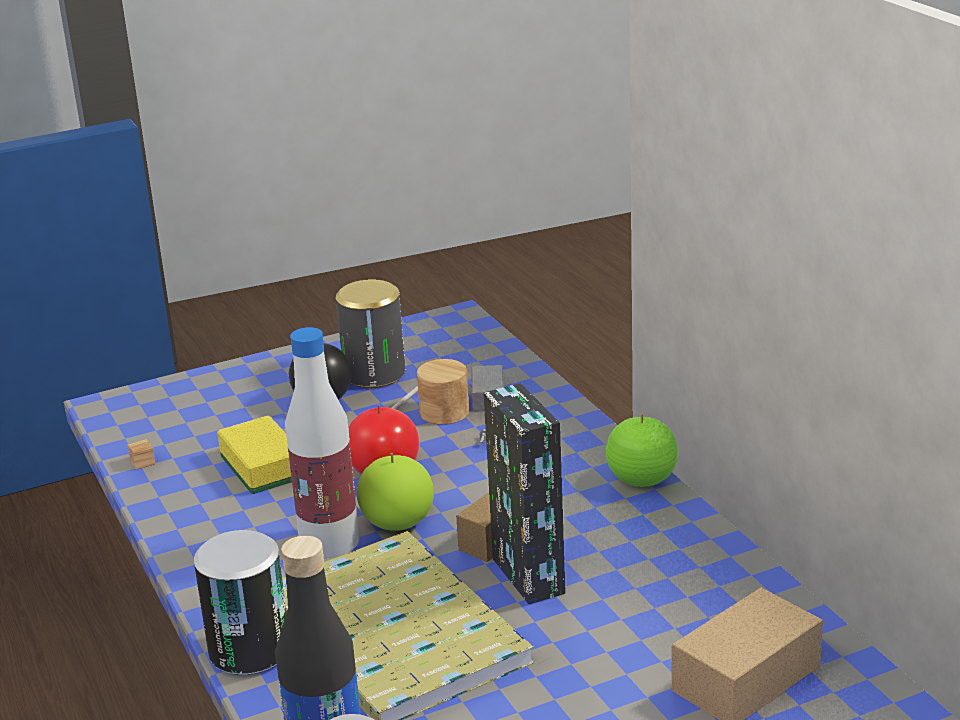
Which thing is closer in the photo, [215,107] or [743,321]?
[743,321]

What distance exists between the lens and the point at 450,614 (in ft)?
4.845

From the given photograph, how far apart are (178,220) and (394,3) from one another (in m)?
0.730

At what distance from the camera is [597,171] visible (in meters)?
4.247

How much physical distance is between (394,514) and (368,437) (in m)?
0.115

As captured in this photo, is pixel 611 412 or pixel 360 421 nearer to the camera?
pixel 360 421

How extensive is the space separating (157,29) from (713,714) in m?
2.710

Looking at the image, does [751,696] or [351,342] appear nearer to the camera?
[751,696]

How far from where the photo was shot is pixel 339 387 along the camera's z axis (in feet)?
6.056

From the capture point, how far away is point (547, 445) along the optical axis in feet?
4.742

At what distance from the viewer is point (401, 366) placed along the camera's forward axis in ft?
6.285

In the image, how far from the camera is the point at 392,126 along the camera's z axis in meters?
3.987

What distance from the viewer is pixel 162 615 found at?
282.4cm

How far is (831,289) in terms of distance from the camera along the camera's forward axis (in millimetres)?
1794

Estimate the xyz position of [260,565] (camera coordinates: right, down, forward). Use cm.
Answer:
(-18.9, 17.7, 140.0)

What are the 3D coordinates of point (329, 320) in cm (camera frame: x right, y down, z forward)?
(-35.5, -9.3, 383.8)

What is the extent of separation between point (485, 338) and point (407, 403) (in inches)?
7.16
